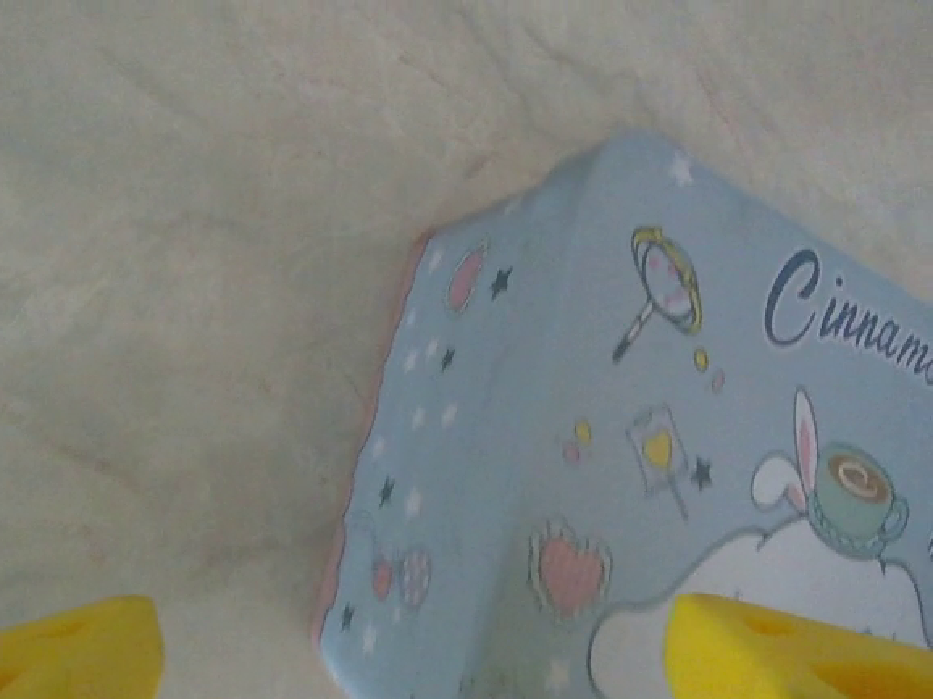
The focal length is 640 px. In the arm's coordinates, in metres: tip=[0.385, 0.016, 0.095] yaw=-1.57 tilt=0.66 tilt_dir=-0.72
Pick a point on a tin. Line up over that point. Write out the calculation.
Tin: pixel (578, 485)
Spot straight below the gripper: (273, 536)
Gap right in the picture ~ 0.030 m
Gap up in the picture ~ 0.019 m
Picture right, in the arm's axes = (cos(yaw), sin(yaw)) = (cos(-1.57), sin(-1.57)) = (0.001, -1.000)
Picture up, in the arm's axes = (-sin(yaw), cos(yaw)) = (1.000, 0.001)
Move = gap right * picture right + gap up * picture up = 0.030 * (0.001, -1.000) + 0.019 * (1.000, 0.001) = (0.019, -0.030) m
Target = tip + move = (0.385, 0.016) + (0.019, -0.030) = (0.404, -0.014) m
Length of the move = sqrt(0.019**2 + (-0.030)**2) = 0.036 m
Lined up before the move (within 0.02 m)? 0.036 >= 0.02, so no
